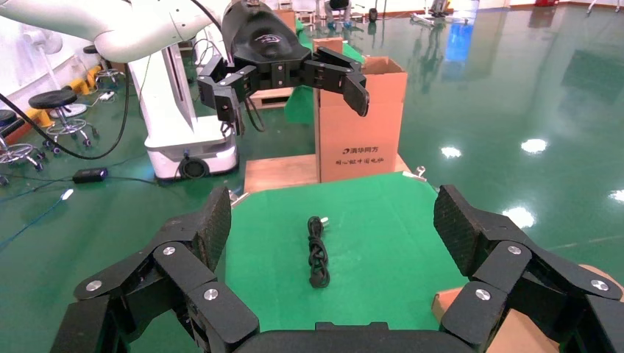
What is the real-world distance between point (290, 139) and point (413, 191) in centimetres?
172.2

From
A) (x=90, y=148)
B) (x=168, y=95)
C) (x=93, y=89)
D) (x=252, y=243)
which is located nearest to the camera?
(x=252, y=243)

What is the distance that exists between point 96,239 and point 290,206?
4.717 ft

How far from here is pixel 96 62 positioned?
4276 mm

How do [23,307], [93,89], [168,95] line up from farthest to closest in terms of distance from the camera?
1. [93,89]
2. [168,95]
3. [23,307]

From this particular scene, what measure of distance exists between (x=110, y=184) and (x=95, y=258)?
734mm

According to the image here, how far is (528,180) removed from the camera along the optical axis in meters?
1.787

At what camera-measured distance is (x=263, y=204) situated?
3.010 feet

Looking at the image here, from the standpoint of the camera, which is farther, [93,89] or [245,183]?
[93,89]

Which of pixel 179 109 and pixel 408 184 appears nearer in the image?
pixel 408 184

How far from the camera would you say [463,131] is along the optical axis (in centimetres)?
228.5

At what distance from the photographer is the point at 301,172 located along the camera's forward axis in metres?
2.144

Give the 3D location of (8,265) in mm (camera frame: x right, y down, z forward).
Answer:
(-1566, 436, 1631)

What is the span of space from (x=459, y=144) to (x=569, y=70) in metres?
2.139

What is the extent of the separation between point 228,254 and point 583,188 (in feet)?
6.301

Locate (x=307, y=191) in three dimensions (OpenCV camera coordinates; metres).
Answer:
(-0.021, 0.034, 0.961)

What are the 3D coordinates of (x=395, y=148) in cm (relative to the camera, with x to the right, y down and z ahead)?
(41.3, -16.2, 163.0)

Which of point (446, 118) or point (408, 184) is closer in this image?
point (408, 184)

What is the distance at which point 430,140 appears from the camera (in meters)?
2.198

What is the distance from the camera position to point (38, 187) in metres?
2.192

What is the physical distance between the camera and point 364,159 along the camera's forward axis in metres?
1.655

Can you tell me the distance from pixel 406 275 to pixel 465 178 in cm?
133.2

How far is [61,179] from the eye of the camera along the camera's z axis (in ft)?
7.470
